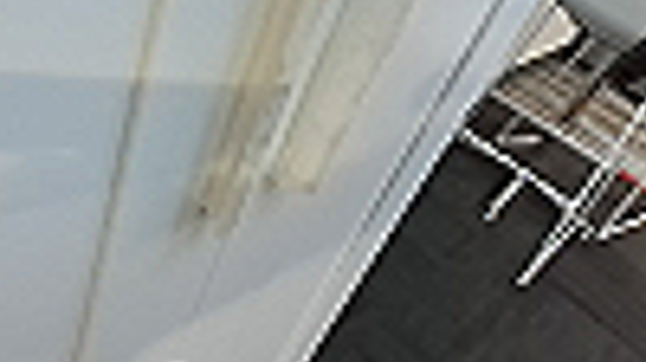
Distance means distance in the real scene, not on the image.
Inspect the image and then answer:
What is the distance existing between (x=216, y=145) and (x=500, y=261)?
1.737m

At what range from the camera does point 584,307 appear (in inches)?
74.57

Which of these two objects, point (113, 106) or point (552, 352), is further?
point (552, 352)

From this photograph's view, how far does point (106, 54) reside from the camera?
0.224 metres

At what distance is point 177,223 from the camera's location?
0.360 metres

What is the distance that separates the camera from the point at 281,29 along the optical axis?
0.275 metres

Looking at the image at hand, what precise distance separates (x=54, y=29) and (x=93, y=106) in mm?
47

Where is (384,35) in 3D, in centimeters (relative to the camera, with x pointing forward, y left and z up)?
(32.8, -3.4, 8.2)

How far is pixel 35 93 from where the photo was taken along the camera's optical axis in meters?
0.212

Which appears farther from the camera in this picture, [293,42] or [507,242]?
[507,242]

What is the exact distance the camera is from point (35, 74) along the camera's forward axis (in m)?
0.206

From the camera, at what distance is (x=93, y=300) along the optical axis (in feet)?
1.139

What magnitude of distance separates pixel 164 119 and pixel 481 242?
5.897ft

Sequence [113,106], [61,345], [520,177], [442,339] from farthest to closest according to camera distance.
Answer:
1. [520,177]
2. [442,339]
3. [61,345]
4. [113,106]

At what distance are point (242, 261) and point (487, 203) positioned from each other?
178.7 cm

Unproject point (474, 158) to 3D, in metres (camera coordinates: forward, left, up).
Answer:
(2.366, -0.592, 0.092)

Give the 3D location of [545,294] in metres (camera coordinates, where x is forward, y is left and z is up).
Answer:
(1.878, -0.675, -0.343)

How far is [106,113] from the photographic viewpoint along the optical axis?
24.7 cm

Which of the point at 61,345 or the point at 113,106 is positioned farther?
the point at 61,345

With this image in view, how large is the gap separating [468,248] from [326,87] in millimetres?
1656

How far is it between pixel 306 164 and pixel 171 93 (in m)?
0.137

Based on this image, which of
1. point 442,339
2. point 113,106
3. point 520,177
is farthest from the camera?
point 520,177

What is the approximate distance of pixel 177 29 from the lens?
0.795 feet
